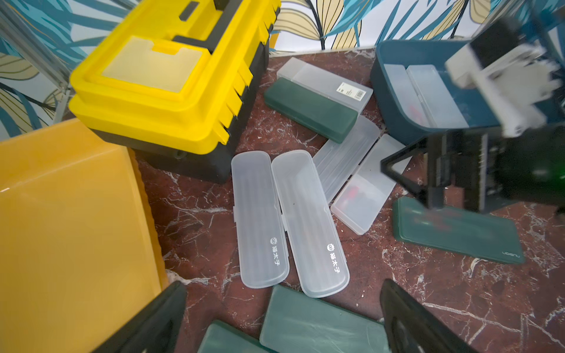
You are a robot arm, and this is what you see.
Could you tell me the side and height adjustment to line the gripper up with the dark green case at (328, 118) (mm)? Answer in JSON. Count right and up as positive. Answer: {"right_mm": 92, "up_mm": 5}
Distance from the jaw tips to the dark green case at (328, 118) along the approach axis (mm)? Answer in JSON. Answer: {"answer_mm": 335}
